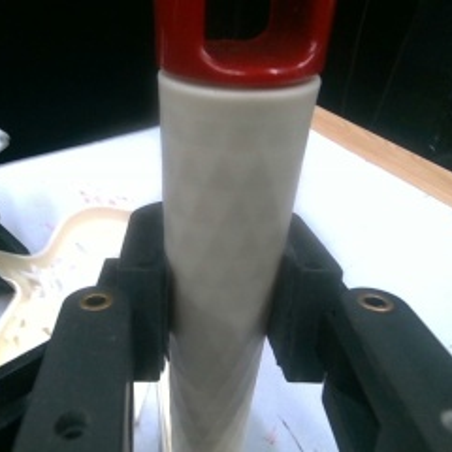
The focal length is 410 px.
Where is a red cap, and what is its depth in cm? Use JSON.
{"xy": [277, 59], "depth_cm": 6.1}
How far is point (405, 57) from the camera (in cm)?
122.0
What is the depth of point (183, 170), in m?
0.069
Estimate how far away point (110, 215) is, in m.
0.381
